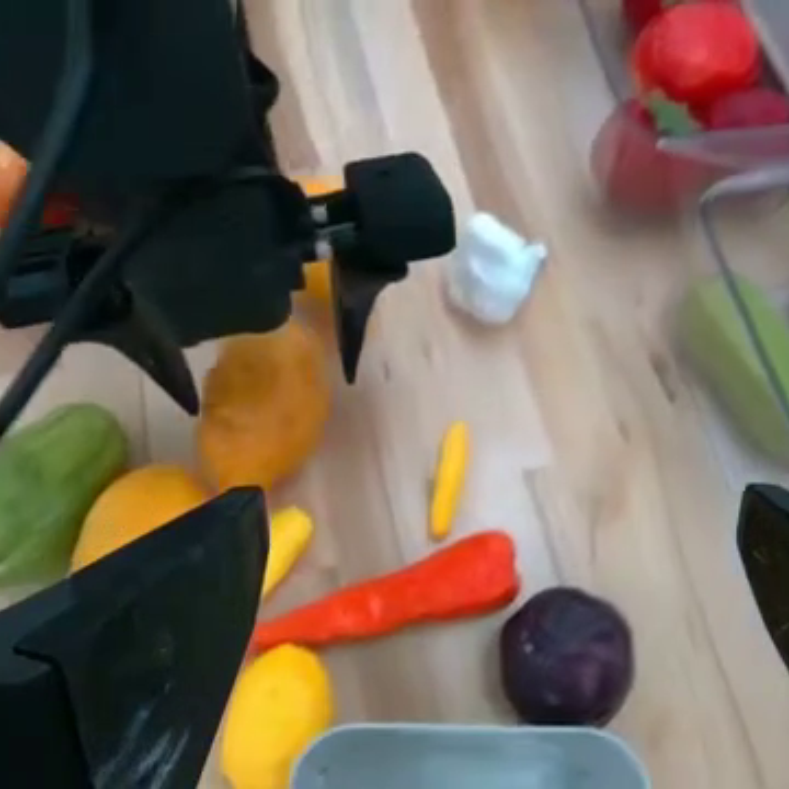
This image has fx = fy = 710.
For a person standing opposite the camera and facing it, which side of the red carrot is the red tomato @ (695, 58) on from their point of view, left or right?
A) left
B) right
A
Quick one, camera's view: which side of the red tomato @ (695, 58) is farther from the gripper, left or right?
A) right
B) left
A
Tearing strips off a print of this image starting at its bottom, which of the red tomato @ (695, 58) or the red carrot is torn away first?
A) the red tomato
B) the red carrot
B
